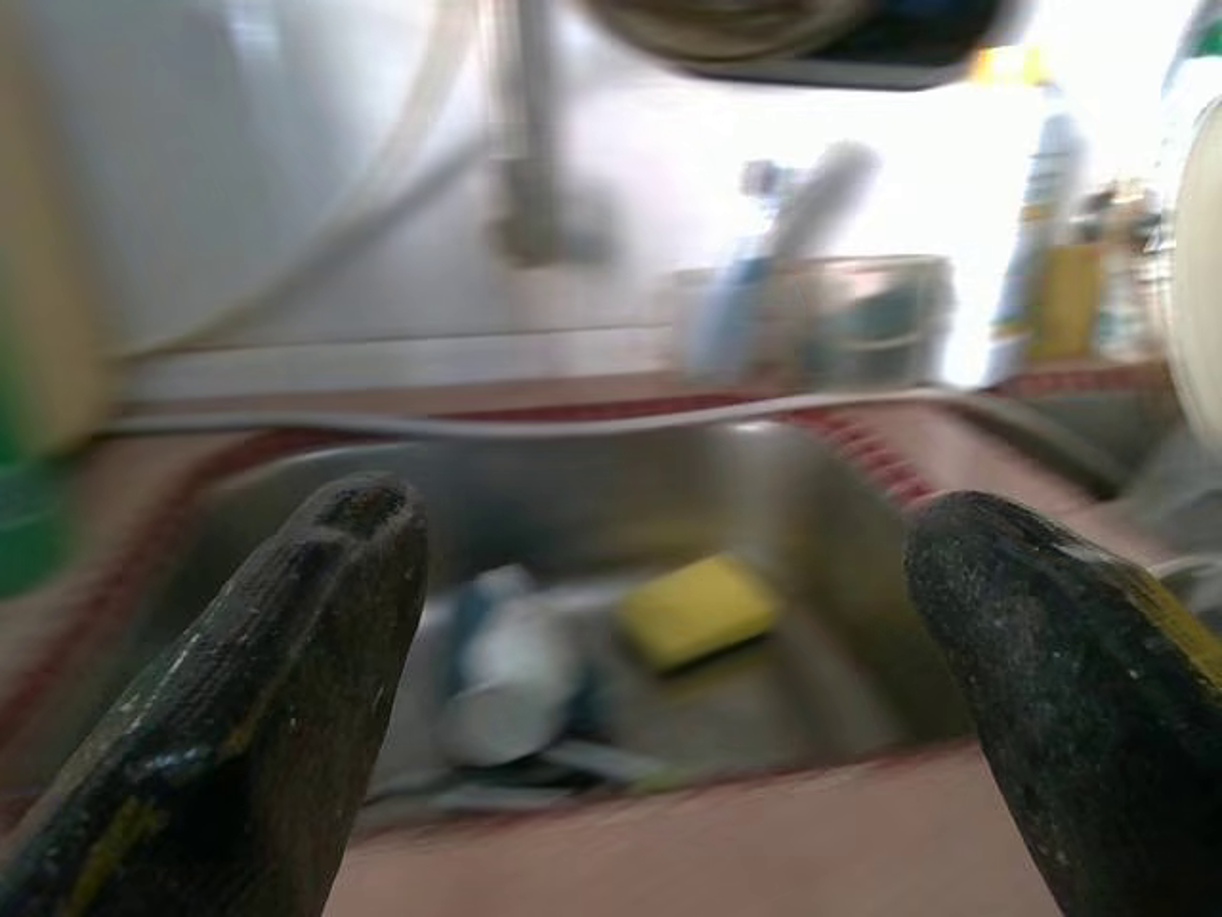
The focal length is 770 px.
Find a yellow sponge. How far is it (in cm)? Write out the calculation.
Location: (711, 606)
Edge pixels: (631, 637), (764, 585)
Size in the image = sqrt((764 - 631)**2 + (637 - 585)**2) = 143 px
True size ~ 10.5 cm
Distance from the camera = focal length * true size / size in the image = 770 * 10.5 / 143 = 56.5 cm
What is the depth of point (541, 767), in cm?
44.9
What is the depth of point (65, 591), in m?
0.343
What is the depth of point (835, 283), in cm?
49.7
